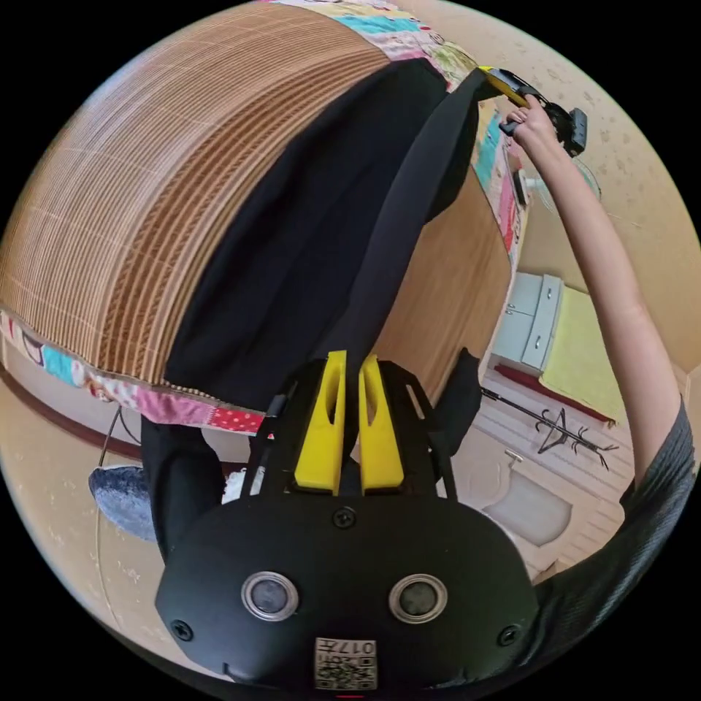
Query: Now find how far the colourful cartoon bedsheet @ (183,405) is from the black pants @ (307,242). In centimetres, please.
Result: 24.1 centimetres.
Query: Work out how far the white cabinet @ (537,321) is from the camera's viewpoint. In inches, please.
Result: 43.7 inches.
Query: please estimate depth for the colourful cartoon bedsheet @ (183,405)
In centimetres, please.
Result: 18.7 centimetres.
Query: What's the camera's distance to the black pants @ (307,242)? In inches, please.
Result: 8.4 inches.
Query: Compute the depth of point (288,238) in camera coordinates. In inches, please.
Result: 7.8 inches.
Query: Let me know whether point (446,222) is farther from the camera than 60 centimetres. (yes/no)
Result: No.
